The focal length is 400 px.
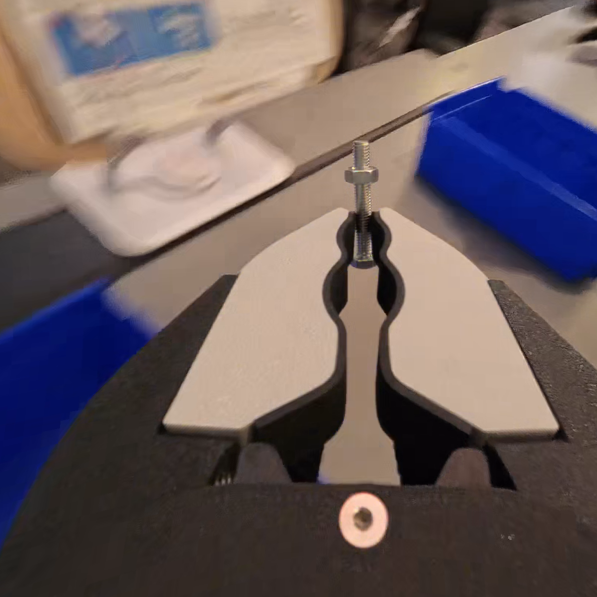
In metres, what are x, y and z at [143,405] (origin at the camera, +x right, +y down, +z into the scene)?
(-0.024, 0.016, 0.075)

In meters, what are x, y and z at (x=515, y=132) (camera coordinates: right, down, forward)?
(0.360, -0.272, 0.575)

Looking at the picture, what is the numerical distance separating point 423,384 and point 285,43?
1.367 ft

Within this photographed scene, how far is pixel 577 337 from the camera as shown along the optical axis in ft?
1.336

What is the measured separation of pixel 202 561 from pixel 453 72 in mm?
968

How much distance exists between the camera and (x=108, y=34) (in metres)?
0.288

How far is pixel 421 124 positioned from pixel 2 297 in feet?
1.965

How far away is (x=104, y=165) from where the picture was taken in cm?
49.1

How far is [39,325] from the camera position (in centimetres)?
27.3

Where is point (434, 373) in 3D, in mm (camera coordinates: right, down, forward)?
(26, 13, 72)

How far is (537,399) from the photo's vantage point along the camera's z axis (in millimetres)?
66

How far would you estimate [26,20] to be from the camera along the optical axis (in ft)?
0.854

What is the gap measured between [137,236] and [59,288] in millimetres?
80

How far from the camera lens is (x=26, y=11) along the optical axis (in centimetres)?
25.9

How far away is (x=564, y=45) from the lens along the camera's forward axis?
1076mm

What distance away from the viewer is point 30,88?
0.277 m
